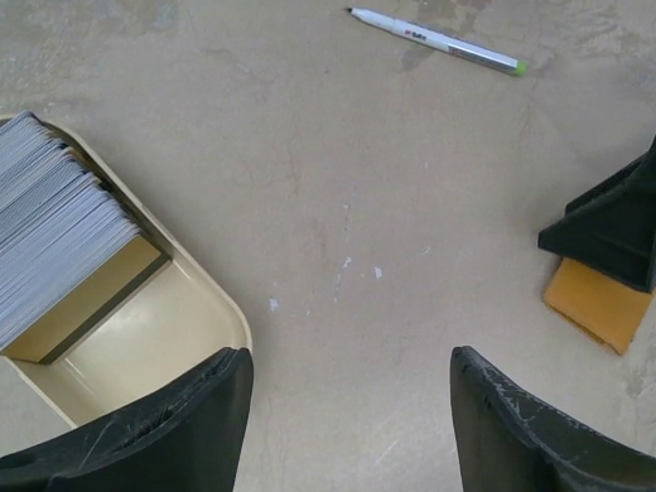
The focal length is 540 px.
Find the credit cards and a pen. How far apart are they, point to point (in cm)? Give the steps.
Credit cards: pixel (11, 242), depth ≈ 25.5 cm
Pen: pixel (438, 41), depth ≈ 36.9 cm
Offset across the image ≈ 25.8 cm
Depth offset = 36.9 - 25.5 = 11.4 cm
Distance = √(offset across the image² + depth offset²) = √(25.8² + 11.4²) = 28.2 cm
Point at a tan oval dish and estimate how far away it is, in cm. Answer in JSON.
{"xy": [174, 338], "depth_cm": 32.5}
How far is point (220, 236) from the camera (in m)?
0.335
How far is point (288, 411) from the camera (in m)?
0.341
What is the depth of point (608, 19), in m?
0.415
